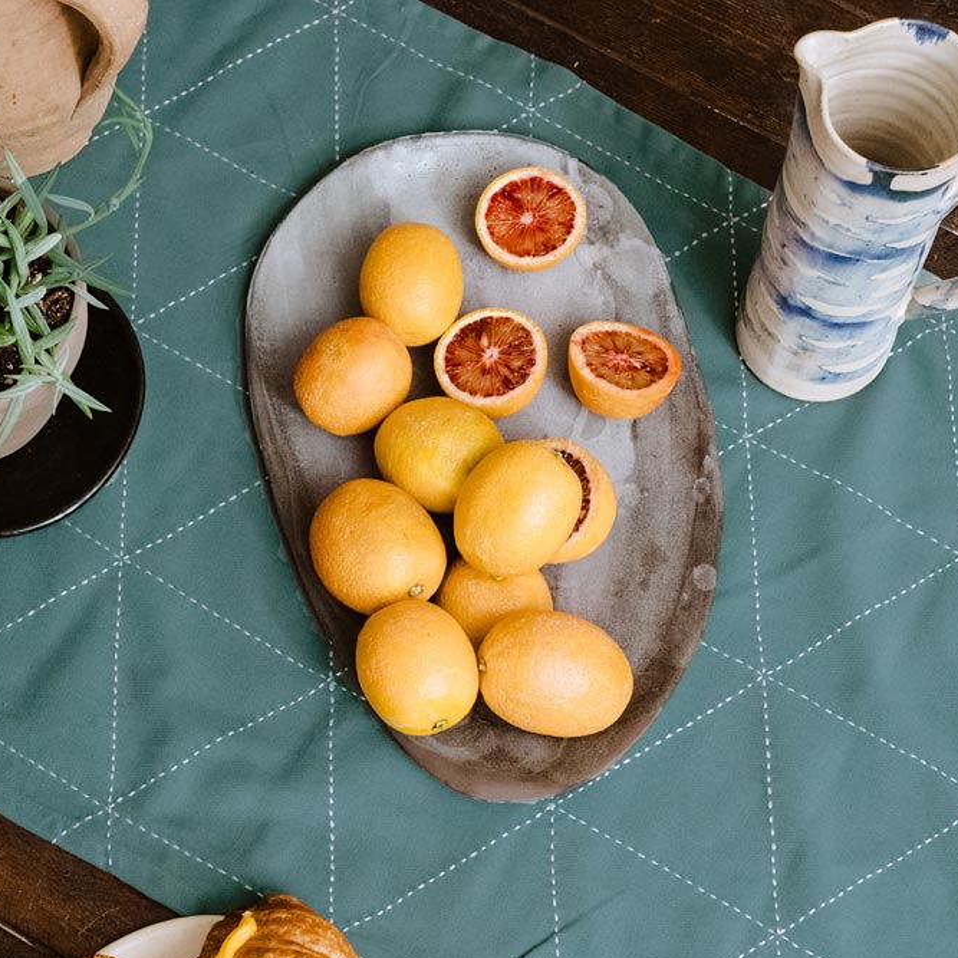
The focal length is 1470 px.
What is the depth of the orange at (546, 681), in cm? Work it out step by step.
Opposite edges: (480, 675), (632, 675)
True span ≈ 8.6 cm
Span in the image = 632 - 480 = 152 px
Depth = focal length * true span / span in the image = 1470 * 8.6 / 152 = 83.2 cm
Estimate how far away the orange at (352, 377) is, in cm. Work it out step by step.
Opposite edges: (353, 317), (352, 435)
True span ≈ 7.2 cm
Span in the image = sqrt((353 - 352)^2 + (435 - 317)^2) = 118 px
Depth = focal length * true span / span in the image = 1470 * 7.2 / 118 = 89.7 cm
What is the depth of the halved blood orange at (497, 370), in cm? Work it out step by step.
Opposite edges: (433, 363), (547, 363)
True span ≈ 7.1 cm
Span in the image = 547 - 433 = 114 px
Depth = focal length * true span / span in the image = 1470 * 7.1 / 114 = 91.6 cm
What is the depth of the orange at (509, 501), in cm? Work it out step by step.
Opposite edges: (517, 441), (517, 576)
True span ≈ 7.6 cm
Span in the image = 576 - 441 = 135 px
Depth = focal length * true span / span in the image = 1470 * 7.6 / 135 = 82.8 cm
